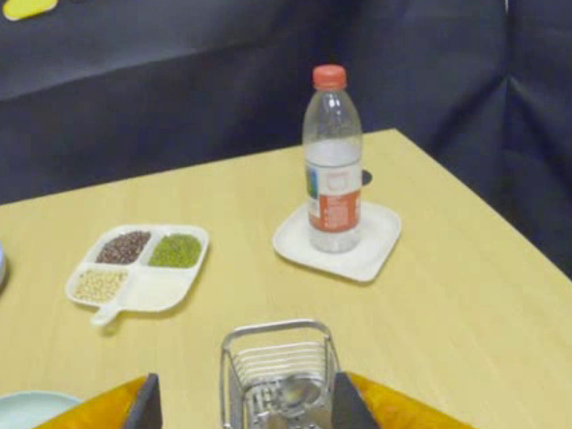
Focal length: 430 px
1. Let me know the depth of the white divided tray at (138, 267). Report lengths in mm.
About 471 mm from the camera.
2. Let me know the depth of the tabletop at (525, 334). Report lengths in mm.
About 351 mm from the camera.
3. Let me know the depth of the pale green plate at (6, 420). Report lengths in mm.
About 274 mm from the camera.
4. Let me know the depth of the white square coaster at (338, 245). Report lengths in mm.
About 484 mm from the camera.
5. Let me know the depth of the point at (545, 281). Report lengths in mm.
About 406 mm from the camera.
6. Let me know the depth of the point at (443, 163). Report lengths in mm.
About 943 mm from the camera.
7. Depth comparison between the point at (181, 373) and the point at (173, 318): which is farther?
That's the point at (173, 318).
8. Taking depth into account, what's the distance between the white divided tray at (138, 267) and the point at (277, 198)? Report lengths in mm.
244 mm
